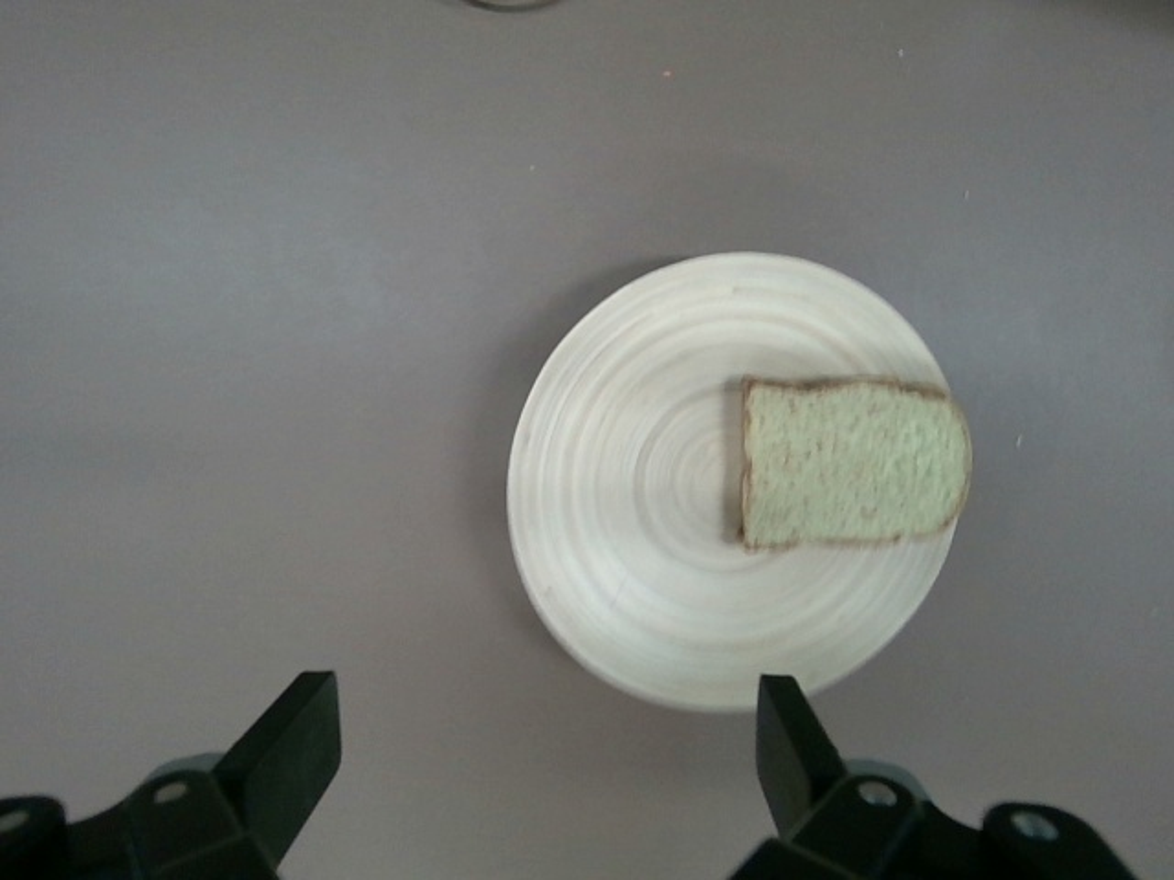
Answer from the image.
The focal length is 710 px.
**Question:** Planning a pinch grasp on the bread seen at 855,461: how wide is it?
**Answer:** Looks like 143 mm.

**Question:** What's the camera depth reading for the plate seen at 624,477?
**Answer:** The plate seen at 624,477 sits about 480 mm away.

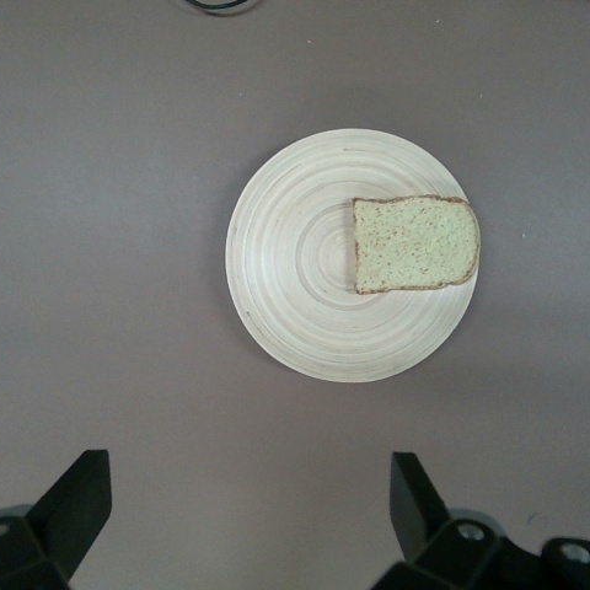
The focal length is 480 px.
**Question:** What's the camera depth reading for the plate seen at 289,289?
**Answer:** The plate seen at 289,289 sits about 602 mm away.

